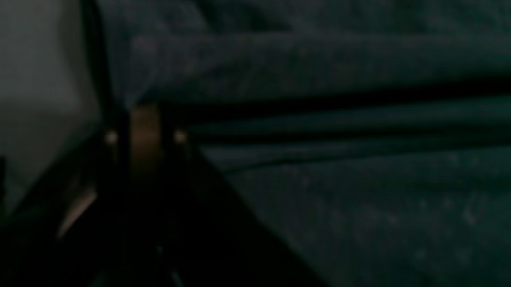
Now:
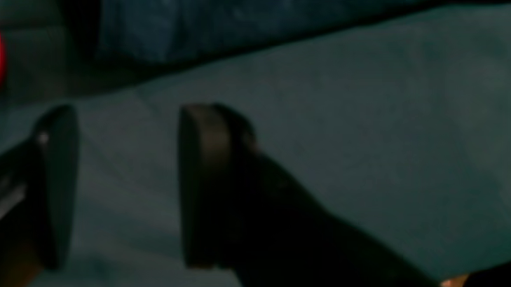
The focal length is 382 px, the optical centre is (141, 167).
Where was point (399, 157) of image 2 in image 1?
out of view
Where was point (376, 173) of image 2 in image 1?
out of view
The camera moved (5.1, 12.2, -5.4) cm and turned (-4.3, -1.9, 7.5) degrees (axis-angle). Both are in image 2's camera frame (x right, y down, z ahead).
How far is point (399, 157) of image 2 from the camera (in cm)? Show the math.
Match in image 1: out of view, so can't triangulate
Estimated depth ≈ 22.2 cm
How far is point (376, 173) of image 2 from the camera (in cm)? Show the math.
Match in image 1: out of view, so can't triangulate
Estimated depth ≈ 21.9 cm
